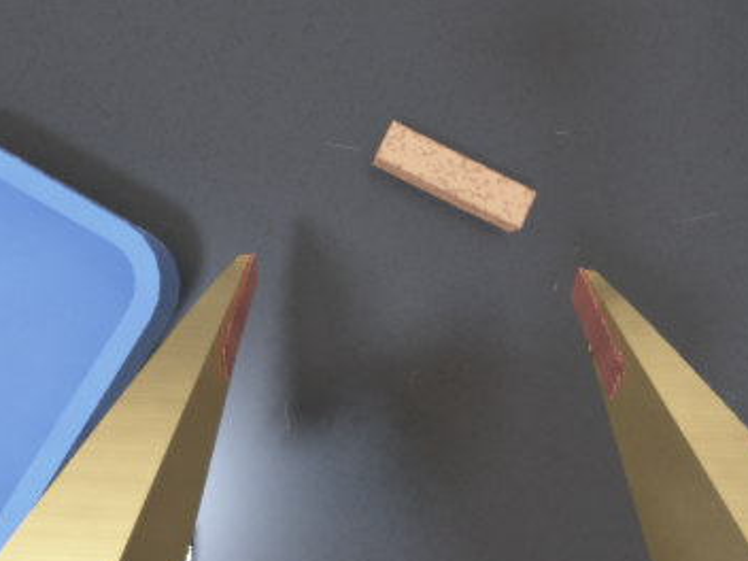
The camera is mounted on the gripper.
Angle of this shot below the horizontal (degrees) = 84
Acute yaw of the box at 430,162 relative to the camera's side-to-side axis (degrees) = 26
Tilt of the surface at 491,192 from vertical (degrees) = 90
